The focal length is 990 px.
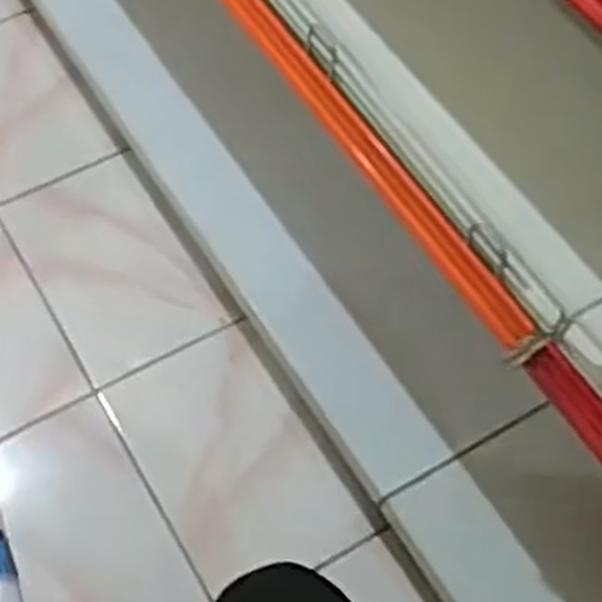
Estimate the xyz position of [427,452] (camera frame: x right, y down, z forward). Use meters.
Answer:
(0.124, 0.153, 1.055)

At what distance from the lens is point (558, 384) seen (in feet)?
2.61

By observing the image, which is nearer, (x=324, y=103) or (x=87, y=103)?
(x=324, y=103)

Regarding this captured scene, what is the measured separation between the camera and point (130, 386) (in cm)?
117.0

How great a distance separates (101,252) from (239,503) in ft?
1.13

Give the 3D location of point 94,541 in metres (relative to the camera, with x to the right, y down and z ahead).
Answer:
(-0.227, 0.263, 1.078)

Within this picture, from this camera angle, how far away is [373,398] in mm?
1073

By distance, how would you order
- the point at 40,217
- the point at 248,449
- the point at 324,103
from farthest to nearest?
the point at 40,217 → the point at 248,449 → the point at 324,103

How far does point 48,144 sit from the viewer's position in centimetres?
127.5

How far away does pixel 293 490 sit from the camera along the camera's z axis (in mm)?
1111

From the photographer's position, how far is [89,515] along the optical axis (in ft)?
3.56

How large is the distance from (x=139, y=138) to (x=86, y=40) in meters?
0.17

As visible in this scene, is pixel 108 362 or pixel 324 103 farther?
pixel 108 362

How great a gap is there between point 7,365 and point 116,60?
430 mm

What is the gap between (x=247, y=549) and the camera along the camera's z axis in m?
1.10

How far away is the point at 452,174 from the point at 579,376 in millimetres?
187

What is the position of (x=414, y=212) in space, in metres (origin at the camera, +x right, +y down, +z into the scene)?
(0.092, -0.075, 0.853)

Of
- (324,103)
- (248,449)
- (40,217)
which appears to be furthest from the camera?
(40,217)

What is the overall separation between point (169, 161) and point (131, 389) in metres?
0.29

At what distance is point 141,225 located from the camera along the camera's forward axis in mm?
1209

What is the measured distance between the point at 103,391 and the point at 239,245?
0.23 meters

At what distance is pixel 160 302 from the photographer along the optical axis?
46.68 inches
